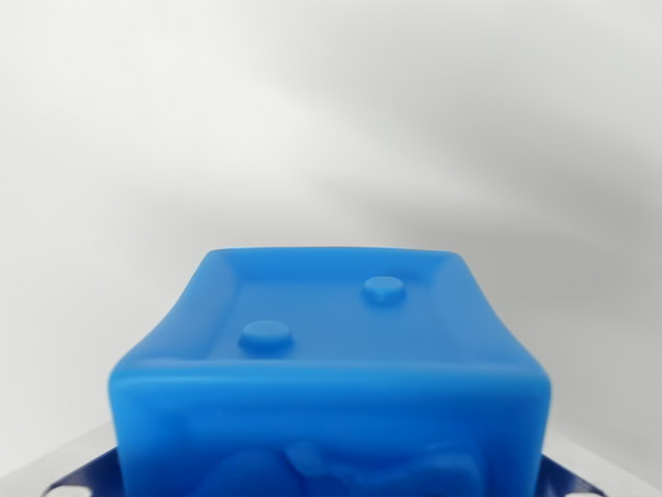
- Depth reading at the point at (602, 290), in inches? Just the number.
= 9
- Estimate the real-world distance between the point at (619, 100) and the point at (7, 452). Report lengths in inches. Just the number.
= 12
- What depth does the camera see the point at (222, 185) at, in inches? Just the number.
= 8
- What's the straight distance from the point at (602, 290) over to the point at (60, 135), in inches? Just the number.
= 9
